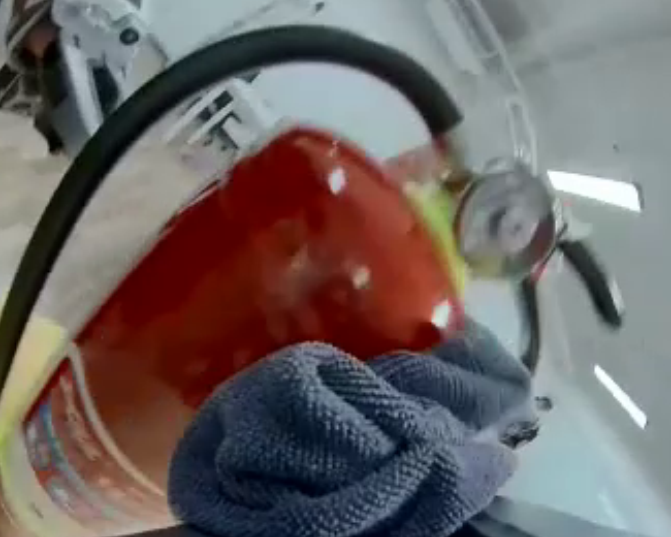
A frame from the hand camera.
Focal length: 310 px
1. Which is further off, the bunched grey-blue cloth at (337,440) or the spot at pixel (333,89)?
the spot at pixel (333,89)
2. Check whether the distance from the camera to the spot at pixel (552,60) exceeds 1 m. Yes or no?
yes
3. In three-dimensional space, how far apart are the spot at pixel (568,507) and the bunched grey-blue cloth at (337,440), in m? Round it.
5.6 m
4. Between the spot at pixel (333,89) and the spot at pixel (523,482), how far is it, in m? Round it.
6.4 m
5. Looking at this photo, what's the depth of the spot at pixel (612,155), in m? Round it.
2.6 m
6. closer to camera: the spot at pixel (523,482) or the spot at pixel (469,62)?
the spot at pixel (469,62)
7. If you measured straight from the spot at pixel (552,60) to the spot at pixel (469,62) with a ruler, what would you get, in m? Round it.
0.9 m
